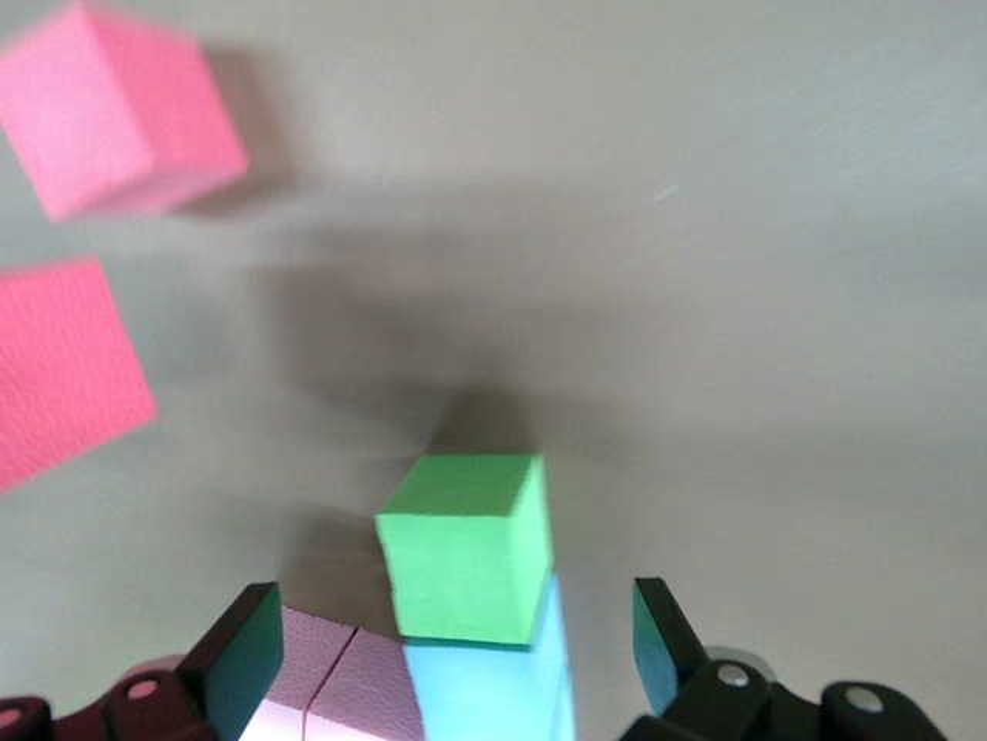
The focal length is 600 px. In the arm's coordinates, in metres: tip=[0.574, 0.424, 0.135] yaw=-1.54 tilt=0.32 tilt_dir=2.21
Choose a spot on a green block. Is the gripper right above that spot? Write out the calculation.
Green block: pixel (466, 544)
Where the gripper would land: (542, 422)
Offset right in the image: about -0.020 m
Offset up in the image: about -0.031 m
Image right, in the arm's axes = (cos(yaw), sin(yaw)) = (cos(-1.54), sin(-1.54)) = (0.031, -1.000)
Image up, in the arm's axes = (-sin(yaw), cos(yaw)) = (1.000, 0.031)
Move = offset right * image right + offset up * image up = -0.020 * (0.031, -1.000) + (-0.031) * (1.000, 0.031) = (-0.032, 0.019) m
New position = tip + move = (0.574, 0.424) + (-0.032, 0.019) = (0.542, 0.443) m
Length of the move = sqrt((-0.032)^2 + 0.019^2) = 0.037 m
Lined up (within 0.02 m)? 0.037 >= 0.02, so no
